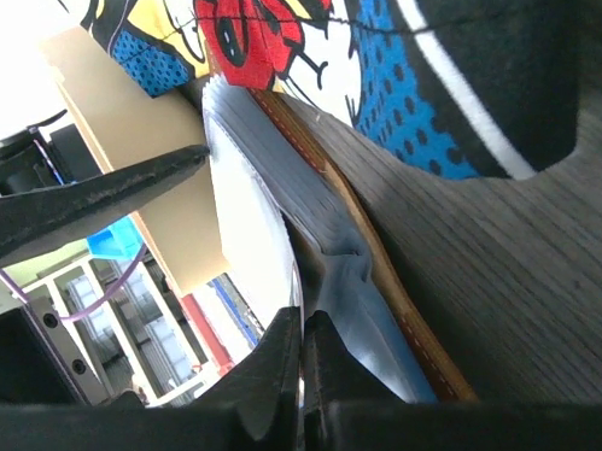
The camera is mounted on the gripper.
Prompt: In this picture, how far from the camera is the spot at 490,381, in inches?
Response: 4.6 in

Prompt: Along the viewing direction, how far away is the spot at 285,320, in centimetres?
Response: 12.9 cm

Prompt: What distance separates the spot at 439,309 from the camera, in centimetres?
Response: 12.1 cm

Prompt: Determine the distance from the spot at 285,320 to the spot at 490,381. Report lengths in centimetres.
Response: 5.0 cm

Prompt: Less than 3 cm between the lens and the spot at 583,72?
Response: no

